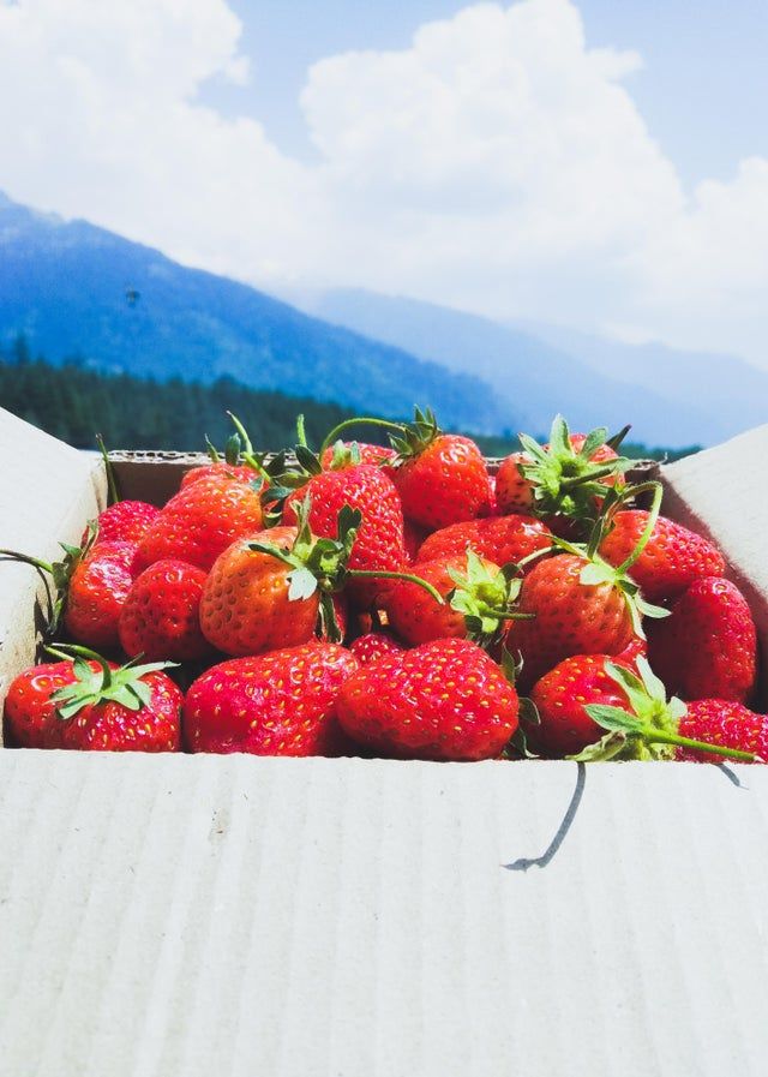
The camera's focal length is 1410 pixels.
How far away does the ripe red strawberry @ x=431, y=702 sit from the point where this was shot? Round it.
13 inches

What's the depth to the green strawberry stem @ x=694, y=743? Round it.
12 inches

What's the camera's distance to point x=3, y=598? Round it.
15 inches

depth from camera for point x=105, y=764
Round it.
12 inches

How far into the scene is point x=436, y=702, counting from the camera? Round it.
13 inches

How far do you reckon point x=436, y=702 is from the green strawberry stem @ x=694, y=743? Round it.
2 inches

